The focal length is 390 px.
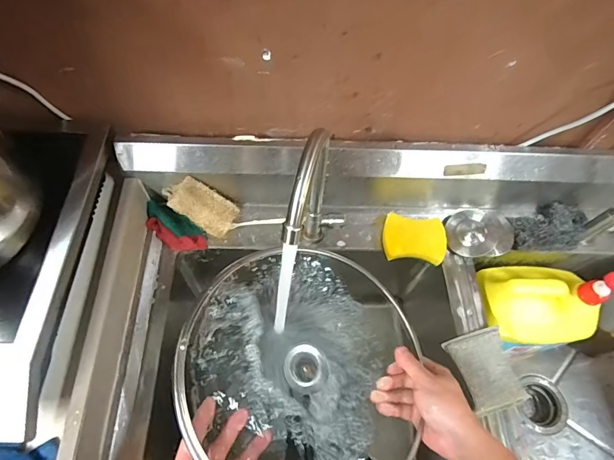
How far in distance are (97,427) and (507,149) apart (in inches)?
27.74

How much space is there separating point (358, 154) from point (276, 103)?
0.15 metres

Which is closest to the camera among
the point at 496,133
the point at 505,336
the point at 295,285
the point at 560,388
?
the point at 295,285

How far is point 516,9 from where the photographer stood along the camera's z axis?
0.46 metres

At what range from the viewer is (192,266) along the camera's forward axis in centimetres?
71.0

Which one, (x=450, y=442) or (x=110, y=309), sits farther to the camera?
(x=110, y=309)

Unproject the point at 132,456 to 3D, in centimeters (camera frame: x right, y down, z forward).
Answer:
(-22.8, 29.7, 51.1)

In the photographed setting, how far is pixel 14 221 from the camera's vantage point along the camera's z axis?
47.6 cm

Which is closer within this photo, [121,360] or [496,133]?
[121,360]

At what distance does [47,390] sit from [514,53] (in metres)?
0.73

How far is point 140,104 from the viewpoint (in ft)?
1.89

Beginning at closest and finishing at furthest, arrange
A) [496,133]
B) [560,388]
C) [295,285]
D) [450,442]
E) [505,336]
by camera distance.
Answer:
1. [450,442]
2. [295,285]
3. [496,133]
4. [505,336]
5. [560,388]

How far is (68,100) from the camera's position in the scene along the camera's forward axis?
0.56 metres

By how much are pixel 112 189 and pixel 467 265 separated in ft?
2.00

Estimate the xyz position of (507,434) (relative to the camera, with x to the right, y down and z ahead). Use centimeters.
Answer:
(27.5, 28.2, 53.7)

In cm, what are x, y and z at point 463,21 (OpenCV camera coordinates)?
(18.9, -25.2, 47.1)

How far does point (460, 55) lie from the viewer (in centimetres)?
51.3

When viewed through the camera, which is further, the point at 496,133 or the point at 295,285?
the point at 496,133

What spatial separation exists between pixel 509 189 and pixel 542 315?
24.3 centimetres

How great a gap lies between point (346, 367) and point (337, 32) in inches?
16.50

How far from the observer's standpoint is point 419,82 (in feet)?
1.80

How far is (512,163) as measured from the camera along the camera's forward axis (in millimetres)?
620

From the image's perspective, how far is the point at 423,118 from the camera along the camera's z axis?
0.60m
